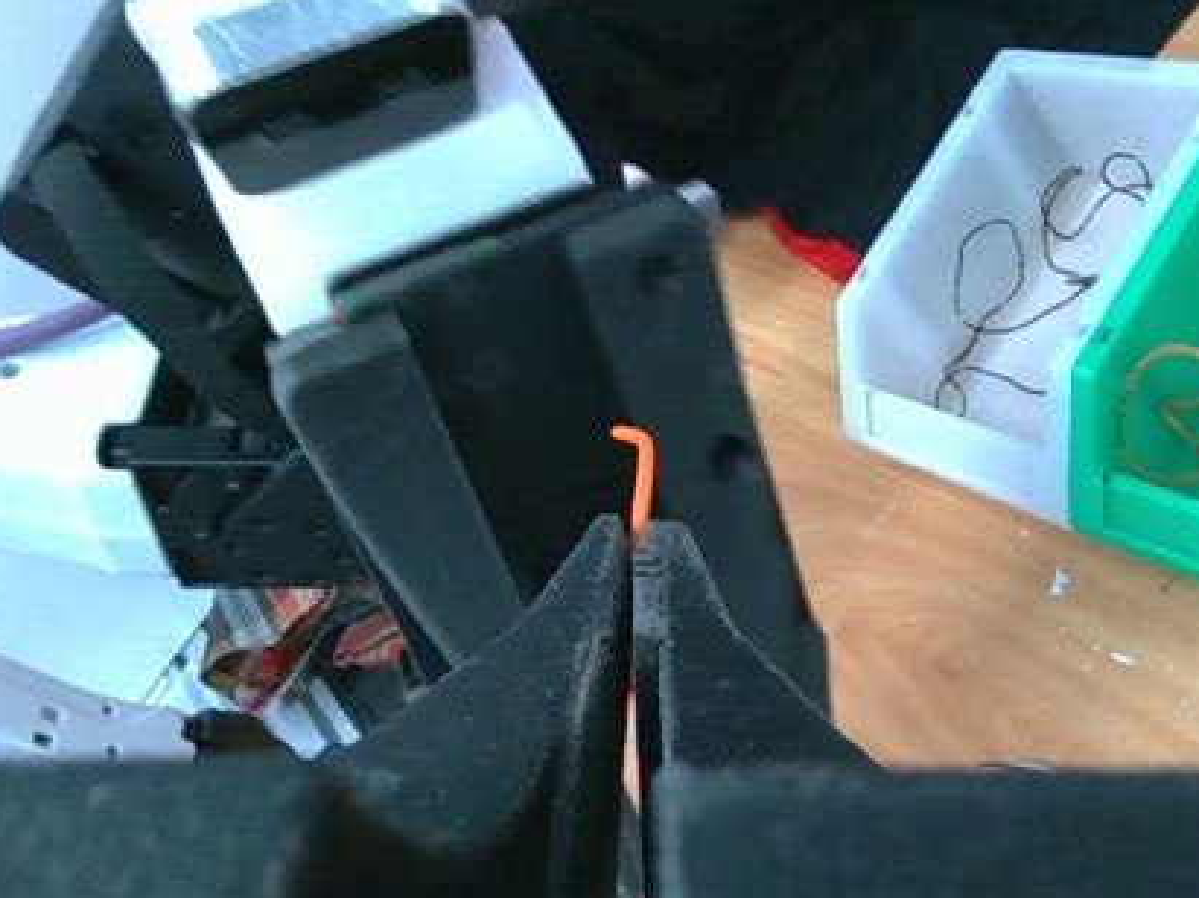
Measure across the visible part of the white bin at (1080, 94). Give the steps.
Physical size ~ 18.6 cm
Edges: (930, 473), (1096, 56)
Apparent size = sqrt((1096 - 930)**2 + (473 - 56)**2) = 449 px
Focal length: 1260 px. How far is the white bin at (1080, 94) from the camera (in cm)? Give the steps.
Depth = focal length * physical size / apparent size = 1260 * 18.6 / 449 = 52.2 cm
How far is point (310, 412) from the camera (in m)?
0.185
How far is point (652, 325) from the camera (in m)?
0.197
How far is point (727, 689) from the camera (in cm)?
9.2
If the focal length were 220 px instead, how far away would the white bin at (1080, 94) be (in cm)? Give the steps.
Depth = focal length * physical size / apparent size = 220 * 18.6 / 449 = 9.1 cm
